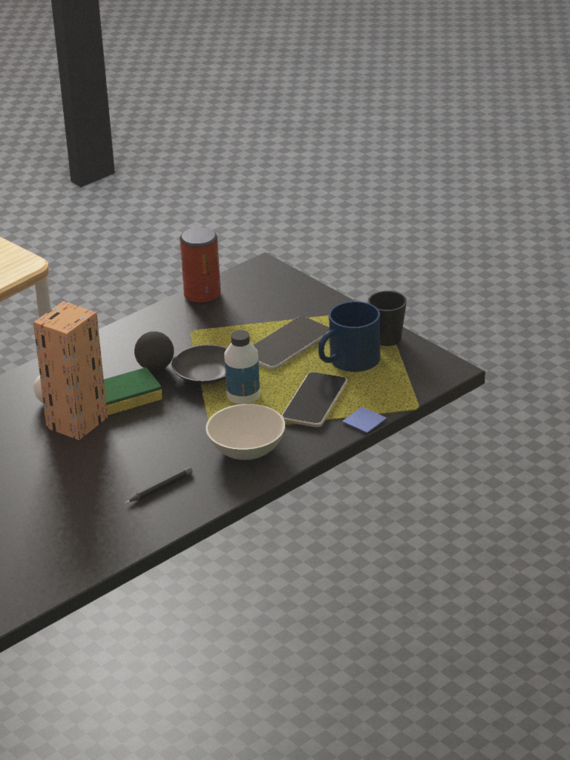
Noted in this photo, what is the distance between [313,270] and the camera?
16.222 feet

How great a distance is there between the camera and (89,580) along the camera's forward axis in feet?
9.167

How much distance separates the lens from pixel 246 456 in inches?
117.81

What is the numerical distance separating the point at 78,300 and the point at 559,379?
4.040 ft

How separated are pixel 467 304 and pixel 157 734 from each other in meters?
1.631

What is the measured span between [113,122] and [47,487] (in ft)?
9.453

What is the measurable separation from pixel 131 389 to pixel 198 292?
0.319 meters

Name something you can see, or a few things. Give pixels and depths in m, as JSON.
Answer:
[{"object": "bowl", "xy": [200, 364], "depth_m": 3.251}, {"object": "bottle", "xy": [242, 369], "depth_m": 3.116}]

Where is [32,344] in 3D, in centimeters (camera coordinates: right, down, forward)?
(-61.4, -8.7, 469.8)

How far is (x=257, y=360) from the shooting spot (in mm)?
3133

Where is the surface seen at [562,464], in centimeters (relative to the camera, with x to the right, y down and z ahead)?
(60.5, 18.3, 421.0)

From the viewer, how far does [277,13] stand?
6341mm

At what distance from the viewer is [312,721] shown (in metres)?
3.572

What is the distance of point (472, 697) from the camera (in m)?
3.610

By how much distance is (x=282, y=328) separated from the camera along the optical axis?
332.8cm

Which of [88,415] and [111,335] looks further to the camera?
[111,335]

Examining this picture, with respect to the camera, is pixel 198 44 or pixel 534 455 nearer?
pixel 534 455

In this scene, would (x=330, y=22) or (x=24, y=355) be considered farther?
(x=330, y=22)
